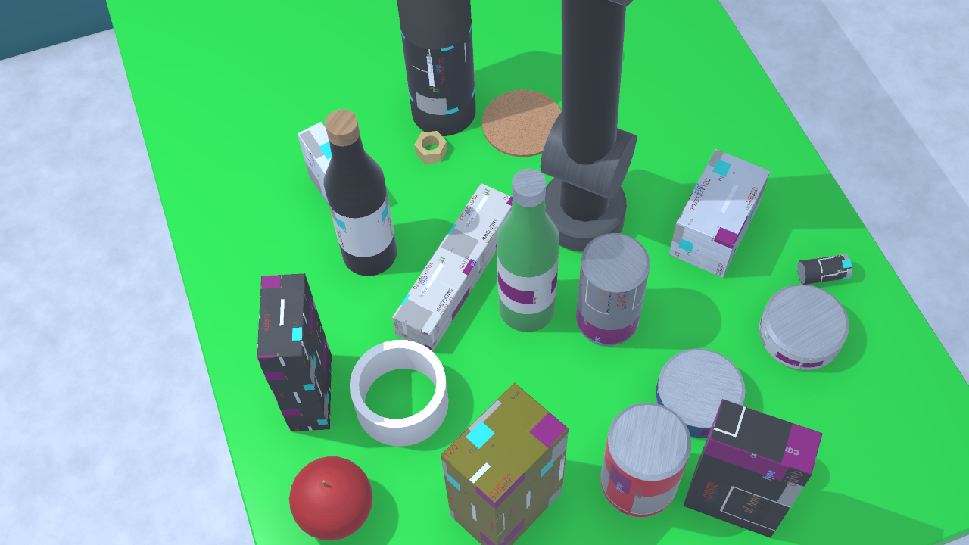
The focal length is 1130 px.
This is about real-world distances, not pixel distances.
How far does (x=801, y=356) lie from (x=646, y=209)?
24.3 cm

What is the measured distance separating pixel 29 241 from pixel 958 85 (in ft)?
6.15

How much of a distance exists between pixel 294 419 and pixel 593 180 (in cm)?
37.7

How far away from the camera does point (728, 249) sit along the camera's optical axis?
115.8 cm

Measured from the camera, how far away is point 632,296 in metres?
1.08

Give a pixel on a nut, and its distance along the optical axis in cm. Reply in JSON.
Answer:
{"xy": [428, 141], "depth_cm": 129.9}

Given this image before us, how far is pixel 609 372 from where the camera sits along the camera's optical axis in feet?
3.79

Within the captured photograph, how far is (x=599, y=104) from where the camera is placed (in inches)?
40.17

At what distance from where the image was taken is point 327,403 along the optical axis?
112.2 centimetres

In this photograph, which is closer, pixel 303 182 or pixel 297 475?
pixel 297 475

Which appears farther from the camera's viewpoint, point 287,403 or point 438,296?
point 438,296

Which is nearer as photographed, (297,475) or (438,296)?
(297,475)

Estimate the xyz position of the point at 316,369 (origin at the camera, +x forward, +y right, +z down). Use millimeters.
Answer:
(1065, -158, 91)

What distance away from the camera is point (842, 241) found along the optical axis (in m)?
1.23

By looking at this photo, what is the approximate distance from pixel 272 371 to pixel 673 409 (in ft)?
1.26

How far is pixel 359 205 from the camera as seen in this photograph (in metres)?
1.10

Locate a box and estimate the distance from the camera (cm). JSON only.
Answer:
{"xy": [453, 269], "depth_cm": 117.3}

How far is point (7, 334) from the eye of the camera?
207.3 cm

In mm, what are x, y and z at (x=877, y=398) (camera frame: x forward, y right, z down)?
(1133, 394, 126)
